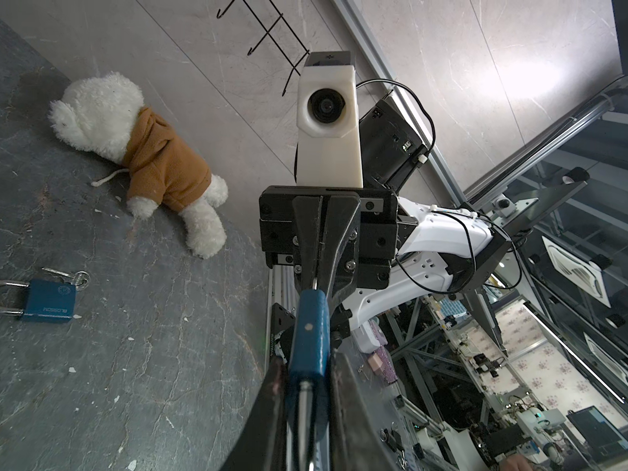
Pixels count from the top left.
How far is it from the shackle at (303,411) over to the surface at (396,289) (centimetres)?
=> 40.2 centimetres.
Can you estimate how far the surface at (174,391) is from the surface at (471,45) (centimetres)?
=> 79.7 centimetres.
Checking: how far is the surface at (174,391) from my camera right now (centimetres)?
=> 30.8 centimetres.
Depth to the shackle at (303,411), please. (in centimetres)
=> 7.5 centimetres.
